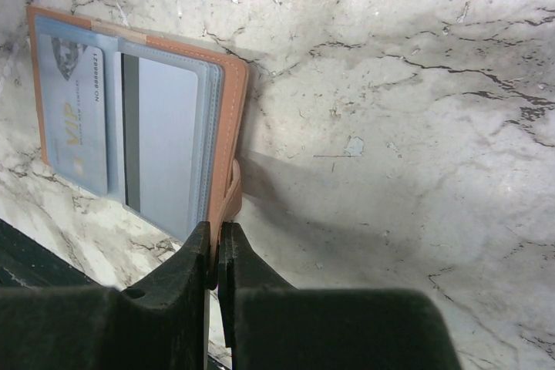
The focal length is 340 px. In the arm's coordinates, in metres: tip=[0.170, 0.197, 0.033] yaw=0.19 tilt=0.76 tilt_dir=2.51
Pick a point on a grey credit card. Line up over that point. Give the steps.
Grey credit card: pixel (72, 65)
Spot straight below the gripper: (245, 210)
Error right in the image ~ -0.100 m
Error up in the image ~ 0.069 m
Image right, in the arm's axes = (cos(yaw), sin(yaw)) = (cos(0.19), sin(0.19)) = (0.982, 0.189)
Image up, in the arm's axes = (-sin(yaw), cos(yaw)) = (-0.189, 0.982)
Move = error right * image right + error up * image up = -0.100 * (0.982, 0.189) + 0.069 * (-0.189, 0.982) = (-0.111, 0.049) m
Target = tip + move = (0.170, 0.197) + (-0.111, 0.049) = (0.059, 0.246) m
Length of the move = sqrt((-0.111)**2 + 0.049**2) = 0.121 m
Lined up to begin with (within 0.02 m)? 0.121 >= 0.02, so no
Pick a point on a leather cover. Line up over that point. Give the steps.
Leather cover: pixel (226, 177)
Spot straight below the gripper: (245, 210)
Error right in the image ~ -0.003 m
Error up in the image ~ 0.020 m
Image right, in the arm's axes = (cos(yaw), sin(yaw)) = (cos(0.19), sin(0.19)) = (0.982, 0.189)
Image up, in the arm's axes = (-sin(yaw), cos(yaw)) = (-0.189, 0.982)
Move = error right * image right + error up * image up = -0.003 * (0.982, 0.189) + 0.020 * (-0.189, 0.982) = (-0.007, 0.019) m
Target = tip + move = (0.170, 0.197) + (-0.007, 0.019) = (0.163, 0.216) m
Length of the move = sqrt((-0.007)**2 + 0.019**2) = 0.02025 m
Lined up to begin with (within 0.02 m)? 0.02025 >= 0.02, so no
